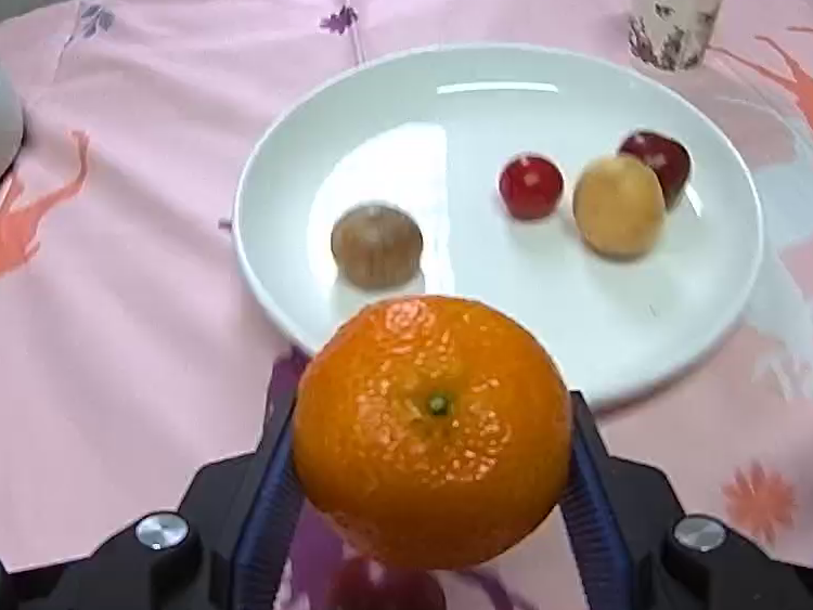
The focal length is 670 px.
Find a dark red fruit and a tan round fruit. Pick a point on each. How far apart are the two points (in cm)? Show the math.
Dark red fruit: at (533, 186), depth ≈ 31.9 cm
Tan round fruit: at (618, 196), depth ≈ 29.1 cm
Offset in the image plane ≈ 3.5 cm
Depth offset = 31.9 − 29.1 = 2.8 cm
Straight-line distance = √(offset in the image plane² + depth offset²) = √(3.5² + 2.8²) = 4.5 cm
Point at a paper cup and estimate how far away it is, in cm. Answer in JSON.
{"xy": [672, 10], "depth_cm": 38.4}
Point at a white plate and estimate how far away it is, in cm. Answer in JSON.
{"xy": [418, 132], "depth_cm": 38.3}
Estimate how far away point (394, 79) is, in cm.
39.3
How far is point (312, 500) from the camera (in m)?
0.10
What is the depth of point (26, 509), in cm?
22.8
